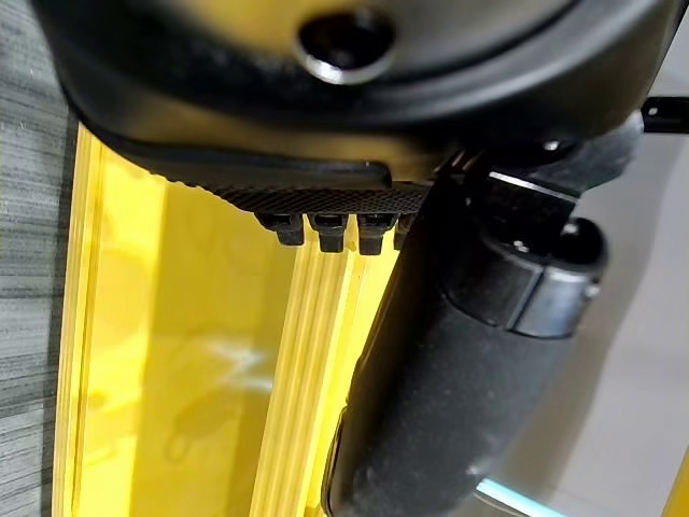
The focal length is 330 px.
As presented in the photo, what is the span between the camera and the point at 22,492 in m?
0.549

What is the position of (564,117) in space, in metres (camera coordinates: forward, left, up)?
(0.050, -0.031, 0.023)

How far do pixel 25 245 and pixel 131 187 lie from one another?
234mm

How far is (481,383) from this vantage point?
64mm

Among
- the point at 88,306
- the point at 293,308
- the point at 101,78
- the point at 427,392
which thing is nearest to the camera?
the point at 101,78

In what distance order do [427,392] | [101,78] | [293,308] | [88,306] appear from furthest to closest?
[88,306], [293,308], [427,392], [101,78]

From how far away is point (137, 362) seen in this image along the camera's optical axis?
48.2 centimetres

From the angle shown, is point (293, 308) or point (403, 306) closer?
point (403, 306)

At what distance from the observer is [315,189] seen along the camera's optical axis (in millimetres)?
75

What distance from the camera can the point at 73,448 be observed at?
0.447 metres

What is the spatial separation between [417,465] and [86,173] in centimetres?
50.0

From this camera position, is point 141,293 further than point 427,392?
Yes

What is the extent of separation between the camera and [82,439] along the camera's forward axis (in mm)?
452

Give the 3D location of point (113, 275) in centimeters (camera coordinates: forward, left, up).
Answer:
(43.3, 33.0, -0.6)

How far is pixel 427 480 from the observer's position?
0.238 ft

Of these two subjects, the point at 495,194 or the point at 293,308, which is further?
the point at 293,308

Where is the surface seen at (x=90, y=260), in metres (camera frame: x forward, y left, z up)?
(0.411, 0.342, 0.014)

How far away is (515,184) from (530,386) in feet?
0.128

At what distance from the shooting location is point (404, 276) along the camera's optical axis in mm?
68

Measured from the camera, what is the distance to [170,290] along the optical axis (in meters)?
0.493

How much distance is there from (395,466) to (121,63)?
0.089m

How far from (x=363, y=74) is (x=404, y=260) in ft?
0.117
